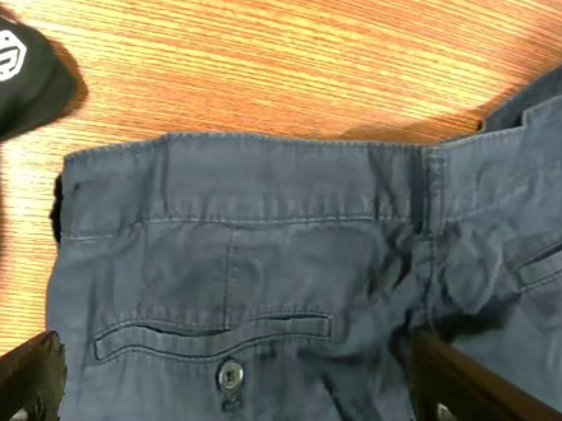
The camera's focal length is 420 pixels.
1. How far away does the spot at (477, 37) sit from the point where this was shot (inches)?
The depth is 9.5 inches.
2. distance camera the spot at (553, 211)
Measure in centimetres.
Looks like 26.7 centimetres.
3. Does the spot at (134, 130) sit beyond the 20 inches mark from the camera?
no
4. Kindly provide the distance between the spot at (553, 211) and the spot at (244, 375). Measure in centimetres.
About 20.9 centimetres, straight-line.
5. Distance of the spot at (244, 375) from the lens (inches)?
Its depth is about 8.4 inches.
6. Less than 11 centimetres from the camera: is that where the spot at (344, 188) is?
no
